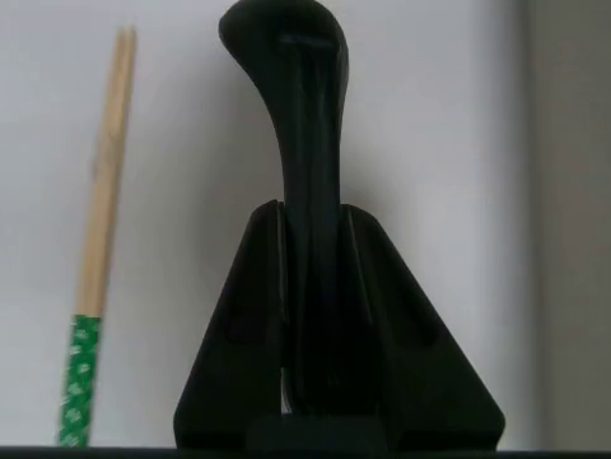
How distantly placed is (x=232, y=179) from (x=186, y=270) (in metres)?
0.057

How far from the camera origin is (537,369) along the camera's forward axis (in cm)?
21.4

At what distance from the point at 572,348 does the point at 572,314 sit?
15 millimetres

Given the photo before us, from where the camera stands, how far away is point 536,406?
0.695 ft

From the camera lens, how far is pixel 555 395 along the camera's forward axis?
0.202m

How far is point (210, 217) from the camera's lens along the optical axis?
230 mm

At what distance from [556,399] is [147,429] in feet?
0.664

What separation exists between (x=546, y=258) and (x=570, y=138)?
5.9 centimetres

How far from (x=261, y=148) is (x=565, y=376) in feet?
0.610

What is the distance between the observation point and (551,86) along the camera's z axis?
0.212 metres

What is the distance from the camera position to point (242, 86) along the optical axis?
236 millimetres

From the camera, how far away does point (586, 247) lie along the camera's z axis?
0.615 ft

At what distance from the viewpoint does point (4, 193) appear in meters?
0.227

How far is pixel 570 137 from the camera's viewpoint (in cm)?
19.9

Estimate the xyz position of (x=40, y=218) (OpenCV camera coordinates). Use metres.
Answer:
(-0.152, -0.006, 0.228)

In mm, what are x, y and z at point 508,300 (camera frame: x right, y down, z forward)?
(105, 37, 223)

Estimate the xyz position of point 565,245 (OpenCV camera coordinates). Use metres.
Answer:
(0.121, 0.007, 0.201)

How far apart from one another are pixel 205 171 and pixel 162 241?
0.047 m
